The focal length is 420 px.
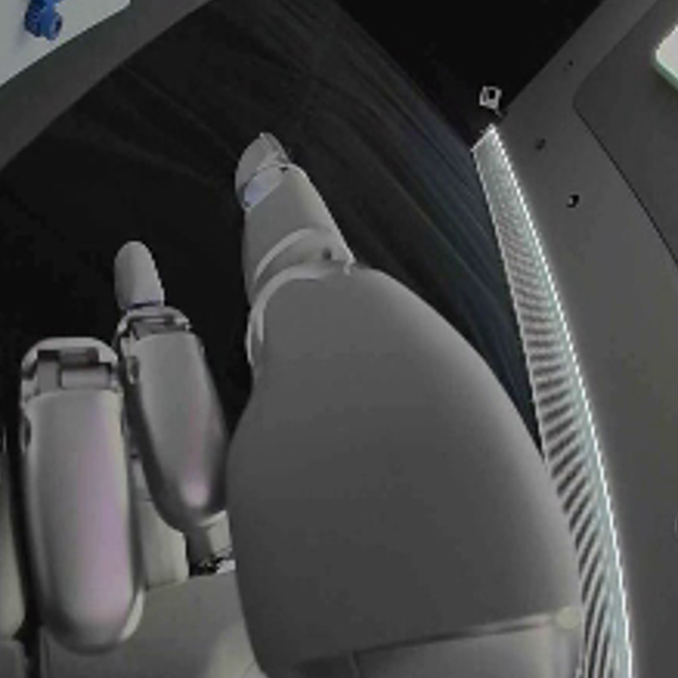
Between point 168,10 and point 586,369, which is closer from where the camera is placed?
point 168,10

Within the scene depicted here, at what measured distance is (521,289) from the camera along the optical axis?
6.530 ft

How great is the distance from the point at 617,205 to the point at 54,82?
2.10 meters

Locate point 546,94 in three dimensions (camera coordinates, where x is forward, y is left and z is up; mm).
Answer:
(2533, -1461, 1294)

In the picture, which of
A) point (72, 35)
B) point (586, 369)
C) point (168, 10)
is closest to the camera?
point (72, 35)

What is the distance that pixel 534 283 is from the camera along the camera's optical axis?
1.94m

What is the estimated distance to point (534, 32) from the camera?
253.4cm

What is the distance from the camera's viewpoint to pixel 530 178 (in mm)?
2350

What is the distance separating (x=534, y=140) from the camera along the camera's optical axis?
8.074 feet

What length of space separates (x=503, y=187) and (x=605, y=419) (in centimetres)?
153.5

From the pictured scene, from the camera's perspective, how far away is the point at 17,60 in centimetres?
19.5

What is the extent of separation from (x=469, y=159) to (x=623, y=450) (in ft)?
6.82

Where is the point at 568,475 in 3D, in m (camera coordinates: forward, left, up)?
(1.351, -0.813, -0.374)

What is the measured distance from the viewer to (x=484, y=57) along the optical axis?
8.735 ft

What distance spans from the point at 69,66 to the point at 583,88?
2.79 m

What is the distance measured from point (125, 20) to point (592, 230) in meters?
2.00

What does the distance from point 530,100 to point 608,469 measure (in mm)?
2230

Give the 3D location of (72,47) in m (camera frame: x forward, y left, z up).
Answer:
(0.277, 0.222, 0.207)

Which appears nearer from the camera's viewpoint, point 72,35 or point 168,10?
point 72,35

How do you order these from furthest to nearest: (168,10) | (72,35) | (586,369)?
(586,369), (168,10), (72,35)

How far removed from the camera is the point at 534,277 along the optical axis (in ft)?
6.43

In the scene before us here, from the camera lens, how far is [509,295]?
2015mm
